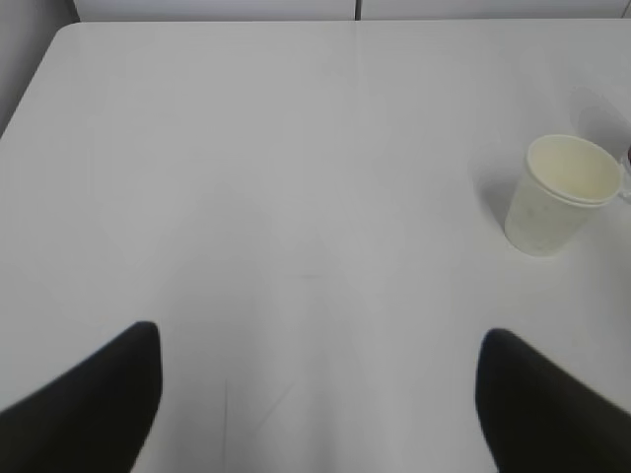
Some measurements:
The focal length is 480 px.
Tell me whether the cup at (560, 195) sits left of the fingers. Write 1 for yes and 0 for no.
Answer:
0
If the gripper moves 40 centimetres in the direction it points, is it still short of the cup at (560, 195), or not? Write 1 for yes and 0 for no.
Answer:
0
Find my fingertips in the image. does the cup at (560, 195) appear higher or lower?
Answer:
higher
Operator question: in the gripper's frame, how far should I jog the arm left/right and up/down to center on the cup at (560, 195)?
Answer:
17.8 centimetres right, then 3.6 centimetres down
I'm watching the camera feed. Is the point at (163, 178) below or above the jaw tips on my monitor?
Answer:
above
